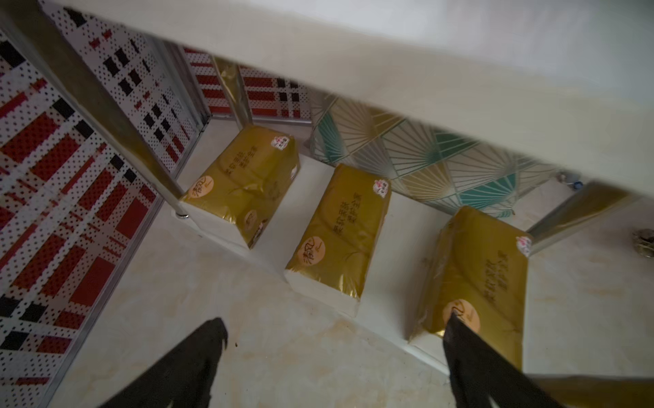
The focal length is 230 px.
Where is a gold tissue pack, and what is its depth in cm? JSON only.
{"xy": [232, 200], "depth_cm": 27.6}
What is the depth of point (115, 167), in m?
0.404
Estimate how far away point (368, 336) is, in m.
0.325
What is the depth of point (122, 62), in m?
0.402
